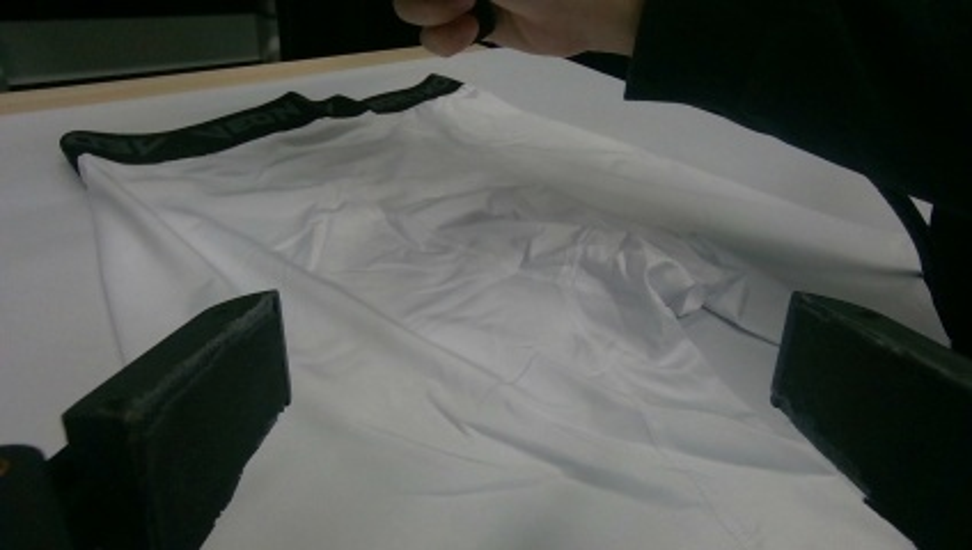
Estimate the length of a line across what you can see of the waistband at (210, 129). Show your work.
Real span ≈ 32.0 cm
Edges: (66, 156), (461, 85)
Span in pixels = √((461 − 66)² + (156 − 85)²) = 401 px
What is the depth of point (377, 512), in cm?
15.9
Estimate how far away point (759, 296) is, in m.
0.29
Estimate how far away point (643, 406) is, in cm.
21.0
